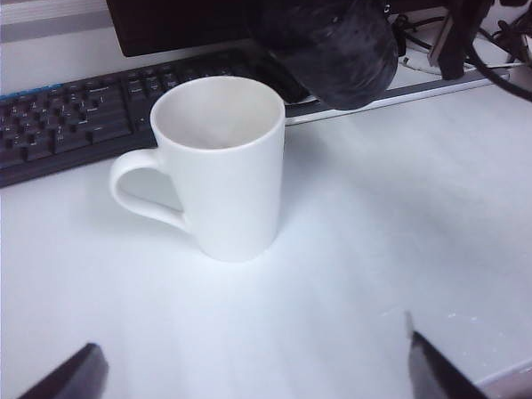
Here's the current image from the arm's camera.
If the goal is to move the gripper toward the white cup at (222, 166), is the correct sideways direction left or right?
left
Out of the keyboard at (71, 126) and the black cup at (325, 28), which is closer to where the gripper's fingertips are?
the black cup
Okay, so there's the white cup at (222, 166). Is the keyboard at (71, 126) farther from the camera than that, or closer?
farther
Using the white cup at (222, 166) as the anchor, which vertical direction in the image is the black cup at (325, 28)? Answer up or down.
up
